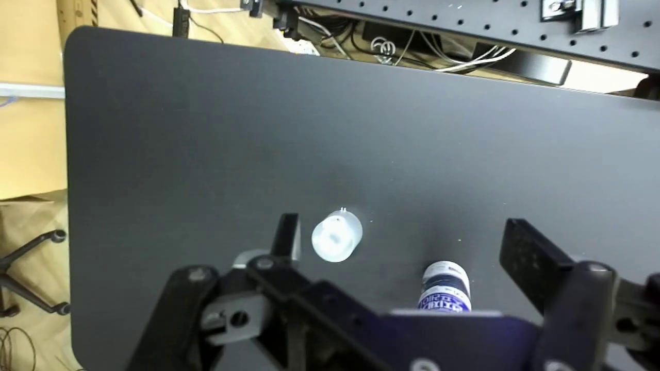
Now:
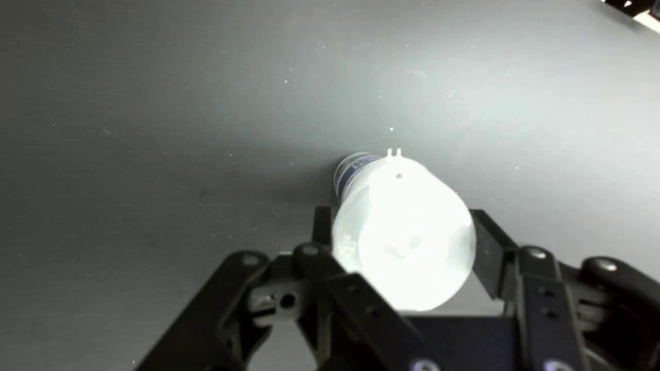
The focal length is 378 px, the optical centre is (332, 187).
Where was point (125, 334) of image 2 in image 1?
out of view
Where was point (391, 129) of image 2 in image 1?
[458, 237]
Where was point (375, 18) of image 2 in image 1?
[424, 160]
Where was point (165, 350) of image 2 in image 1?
on the gripper
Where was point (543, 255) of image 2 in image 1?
on the gripper
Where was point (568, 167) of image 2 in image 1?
[638, 242]
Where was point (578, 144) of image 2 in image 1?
[643, 221]
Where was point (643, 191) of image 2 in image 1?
out of view
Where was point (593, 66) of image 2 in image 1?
[640, 152]
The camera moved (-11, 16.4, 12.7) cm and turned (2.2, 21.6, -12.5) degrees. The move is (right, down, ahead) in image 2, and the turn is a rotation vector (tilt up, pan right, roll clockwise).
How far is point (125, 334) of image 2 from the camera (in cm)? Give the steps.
Match in image 1: out of view, so can't triangulate
Depth by eye ≈ 42.8 cm
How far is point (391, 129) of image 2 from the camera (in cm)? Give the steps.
Match in image 1: (458, 237)
Lens distortion: small
Without the rotation = (458, 237) rotated by (-2.2, -21.6, 12.5) degrees = (298, 259)
Disparity in y = 259 - 129 = 130 px
Pixels from centre = 259 - 187 = 72 px
Depth = (focal length × move down - pixels from centre × move ahead) / disparity = (378 × 16.4 - 72 × 12.7) / 130 = (6199.2 - 914.4) / 130 = 5284.8 / 130 = 40.7 cm
